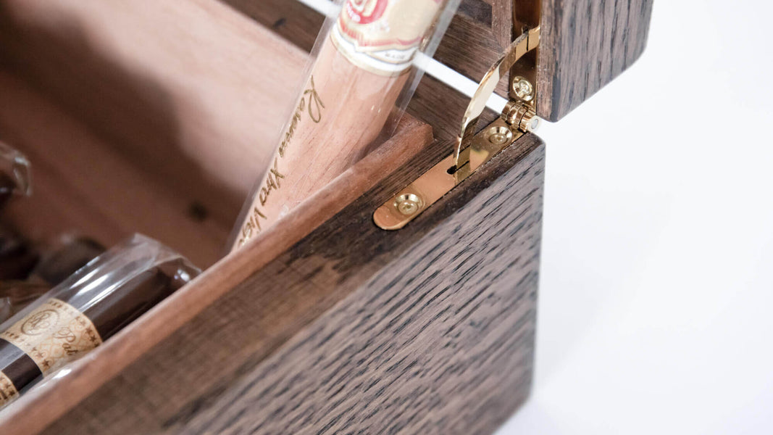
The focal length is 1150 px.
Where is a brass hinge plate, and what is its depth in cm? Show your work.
Pixel: (469, 140)
Endpoints: (395, 228), (539, 29)
Span in the image = sqrt((539 - 395)^2 + (228 - 29)^2) = 246 px
True span: about 5.6 cm
Depth = focal length * true span / span in the image = 1150 * 5.6 / 246 = 26.2 cm
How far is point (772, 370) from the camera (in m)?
0.35
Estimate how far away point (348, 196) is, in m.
0.26
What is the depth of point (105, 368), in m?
0.23
